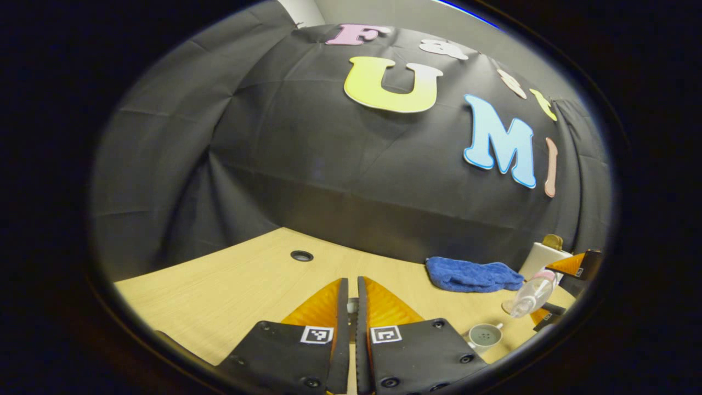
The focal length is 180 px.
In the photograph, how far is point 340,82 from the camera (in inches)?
19.32

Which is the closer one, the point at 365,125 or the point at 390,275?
the point at 390,275

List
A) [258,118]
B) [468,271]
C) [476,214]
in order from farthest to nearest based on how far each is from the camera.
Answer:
[258,118]
[476,214]
[468,271]

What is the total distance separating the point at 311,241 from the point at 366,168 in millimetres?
304

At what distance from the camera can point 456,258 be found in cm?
46.7

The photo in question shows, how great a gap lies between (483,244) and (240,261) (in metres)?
0.681

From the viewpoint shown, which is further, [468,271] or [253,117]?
[253,117]

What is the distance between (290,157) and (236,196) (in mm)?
263

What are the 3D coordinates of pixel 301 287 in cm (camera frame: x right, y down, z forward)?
(-8.9, 17.4, 27.3)

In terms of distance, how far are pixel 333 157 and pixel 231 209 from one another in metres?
0.432

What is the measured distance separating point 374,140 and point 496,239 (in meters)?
0.555

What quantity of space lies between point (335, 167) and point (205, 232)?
0.601 metres

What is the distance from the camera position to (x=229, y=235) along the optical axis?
0.547 meters

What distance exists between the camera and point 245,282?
9.03 inches

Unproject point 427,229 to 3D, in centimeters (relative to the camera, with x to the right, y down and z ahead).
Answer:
(23.0, 9.4, 48.4)

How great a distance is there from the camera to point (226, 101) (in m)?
0.498

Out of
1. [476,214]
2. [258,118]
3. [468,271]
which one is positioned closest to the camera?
[468,271]

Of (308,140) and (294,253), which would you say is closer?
(294,253)

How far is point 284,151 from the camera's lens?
53.1 centimetres

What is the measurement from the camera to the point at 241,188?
0.557 meters

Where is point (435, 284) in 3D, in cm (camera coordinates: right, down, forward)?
(21.3, 23.7, 36.2)

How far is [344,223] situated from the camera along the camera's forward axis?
540 millimetres

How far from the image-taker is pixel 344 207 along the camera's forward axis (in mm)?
534
